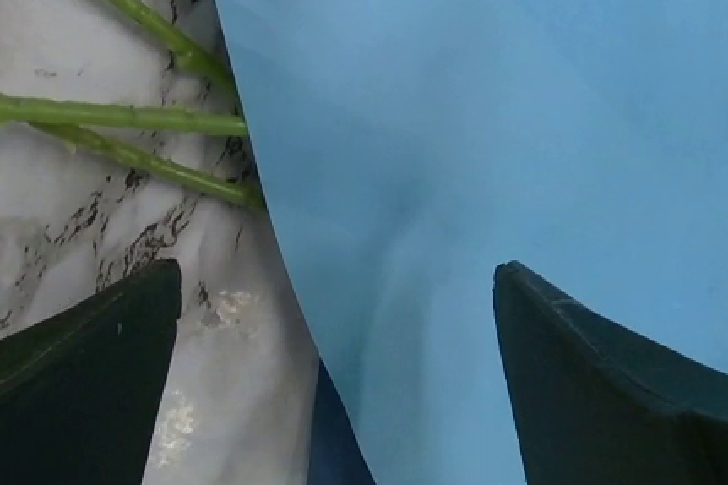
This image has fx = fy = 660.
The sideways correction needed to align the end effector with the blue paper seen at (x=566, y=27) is 67 mm to the right.
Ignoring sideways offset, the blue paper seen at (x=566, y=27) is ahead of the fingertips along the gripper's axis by 82 mm.
